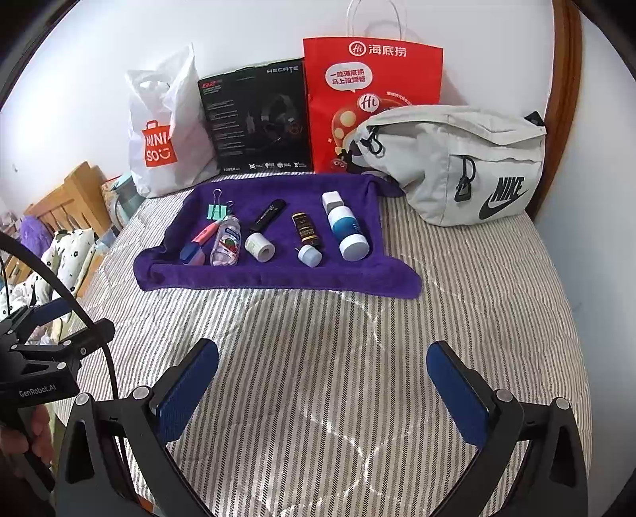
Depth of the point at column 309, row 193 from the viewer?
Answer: Around 0.41 m.
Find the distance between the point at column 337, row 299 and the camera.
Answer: The camera is 0.29 m from the point at column 337, row 299.
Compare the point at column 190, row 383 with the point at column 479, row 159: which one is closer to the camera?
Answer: Pretty sure it's the point at column 190, row 383.
